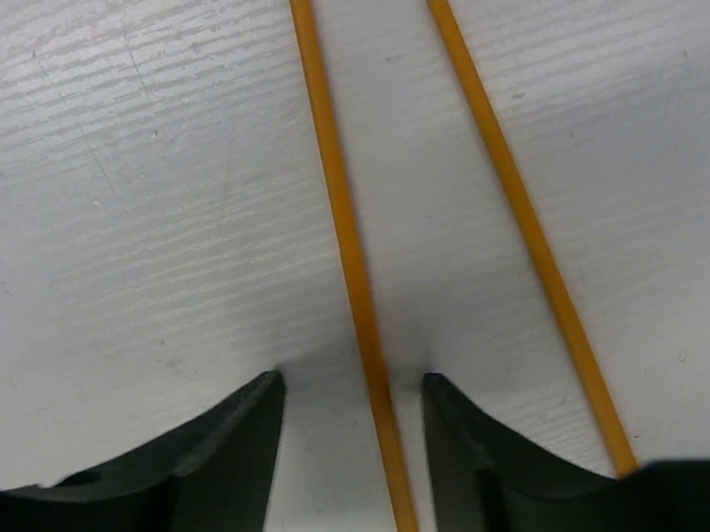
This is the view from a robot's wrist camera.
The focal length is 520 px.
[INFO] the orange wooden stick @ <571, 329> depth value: 144 millimetres
